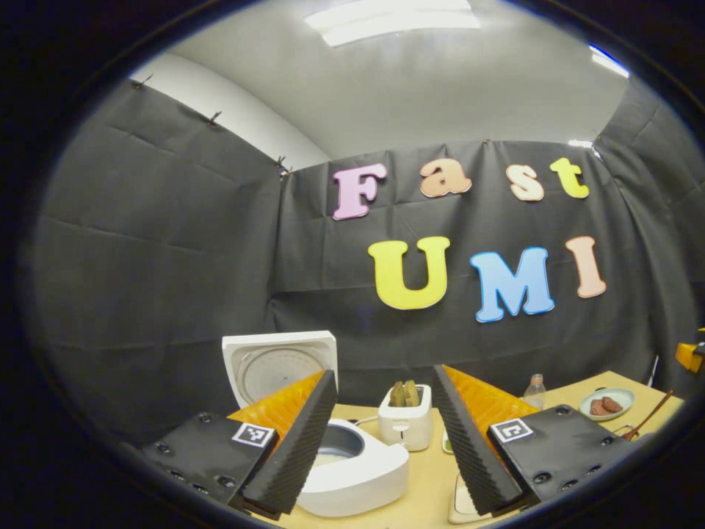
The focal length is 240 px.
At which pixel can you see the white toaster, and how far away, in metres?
[405,426], 0.436 metres

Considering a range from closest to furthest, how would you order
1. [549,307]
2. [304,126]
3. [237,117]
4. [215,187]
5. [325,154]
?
[549,307] → [215,187] → [237,117] → [304,126] → [325,154]

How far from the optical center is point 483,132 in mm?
1970

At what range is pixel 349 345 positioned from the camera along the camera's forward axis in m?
0.939

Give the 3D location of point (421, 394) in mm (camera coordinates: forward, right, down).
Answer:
(572, 194, 439)

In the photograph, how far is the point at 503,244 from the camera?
0.817m

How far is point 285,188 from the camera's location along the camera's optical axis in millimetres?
1372

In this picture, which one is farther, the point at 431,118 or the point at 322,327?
the point at 431,118

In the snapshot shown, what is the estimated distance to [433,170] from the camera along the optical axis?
102.0 centimetres

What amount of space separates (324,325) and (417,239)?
589 millimetres

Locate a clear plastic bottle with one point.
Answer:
(534, 391)

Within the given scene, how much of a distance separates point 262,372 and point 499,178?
1.230 metres

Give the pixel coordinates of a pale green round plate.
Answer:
[606,402]

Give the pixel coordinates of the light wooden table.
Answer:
(421, 485)

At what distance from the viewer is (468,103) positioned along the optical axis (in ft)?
5.404

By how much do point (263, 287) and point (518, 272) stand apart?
46.50 inches

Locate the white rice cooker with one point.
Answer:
(355, 470)

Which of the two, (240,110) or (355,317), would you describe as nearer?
(355,317)

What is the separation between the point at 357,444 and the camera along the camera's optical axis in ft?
1.263

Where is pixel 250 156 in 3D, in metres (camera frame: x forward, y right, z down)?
(1.146, -0.616, -0.711)

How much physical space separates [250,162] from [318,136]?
2.045 meters

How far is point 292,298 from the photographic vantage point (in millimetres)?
1108
